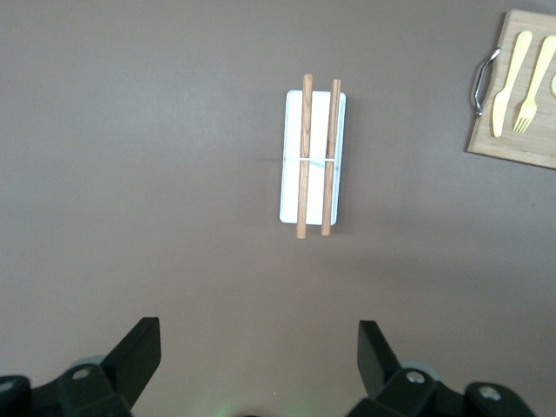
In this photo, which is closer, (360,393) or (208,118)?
(208,118)

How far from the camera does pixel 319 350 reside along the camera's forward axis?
26.84 inches

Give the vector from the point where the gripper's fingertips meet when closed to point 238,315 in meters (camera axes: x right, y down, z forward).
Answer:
(-0.075, 0.147, 0.515)

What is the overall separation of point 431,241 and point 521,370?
325 mm

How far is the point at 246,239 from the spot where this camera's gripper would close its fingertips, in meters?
0.493

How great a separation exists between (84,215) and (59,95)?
0.231 meters

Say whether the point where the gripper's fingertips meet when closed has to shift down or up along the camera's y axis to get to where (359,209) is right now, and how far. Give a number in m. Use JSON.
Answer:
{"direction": "up", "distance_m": 0.067}

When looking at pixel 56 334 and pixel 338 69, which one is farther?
pixel 56 334

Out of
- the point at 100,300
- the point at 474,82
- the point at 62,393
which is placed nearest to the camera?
the point at 62,393

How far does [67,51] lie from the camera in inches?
24.26

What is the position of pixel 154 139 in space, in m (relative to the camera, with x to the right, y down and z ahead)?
(-0.239, -0.137, 0.633)

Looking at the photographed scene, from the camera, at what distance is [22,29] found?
0.614 metres

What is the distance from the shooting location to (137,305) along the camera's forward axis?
2.254 ft

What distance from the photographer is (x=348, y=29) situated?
1.923 feet

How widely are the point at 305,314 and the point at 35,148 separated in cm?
62.0

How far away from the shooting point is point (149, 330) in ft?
0.458

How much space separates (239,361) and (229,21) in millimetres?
657

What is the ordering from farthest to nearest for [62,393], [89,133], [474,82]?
[89,133] → [474,82] → [62,393]

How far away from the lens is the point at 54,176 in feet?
2.146

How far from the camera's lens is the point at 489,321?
25.73 inches

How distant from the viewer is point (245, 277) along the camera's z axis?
2.185 ft

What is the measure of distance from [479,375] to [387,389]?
2.406 ft

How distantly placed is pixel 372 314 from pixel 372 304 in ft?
0.066

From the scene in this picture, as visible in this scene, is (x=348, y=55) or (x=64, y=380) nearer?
(x=64, y=380)

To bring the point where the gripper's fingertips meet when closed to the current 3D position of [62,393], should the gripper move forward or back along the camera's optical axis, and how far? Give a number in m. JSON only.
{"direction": "back", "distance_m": 0.065}

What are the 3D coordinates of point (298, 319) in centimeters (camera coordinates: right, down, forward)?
(3.5, 21.4, 67.4)

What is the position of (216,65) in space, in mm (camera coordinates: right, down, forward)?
(-116, -266, 607)
